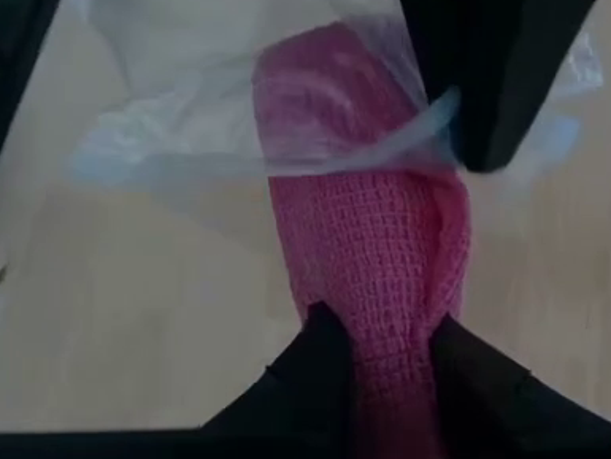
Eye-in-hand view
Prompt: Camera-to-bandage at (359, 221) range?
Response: about 10 centimetres

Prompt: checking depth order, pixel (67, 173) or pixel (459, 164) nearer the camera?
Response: pixel (459, 164)

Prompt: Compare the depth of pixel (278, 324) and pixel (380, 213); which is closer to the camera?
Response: pixel (380, 213)

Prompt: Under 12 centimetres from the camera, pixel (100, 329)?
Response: nope

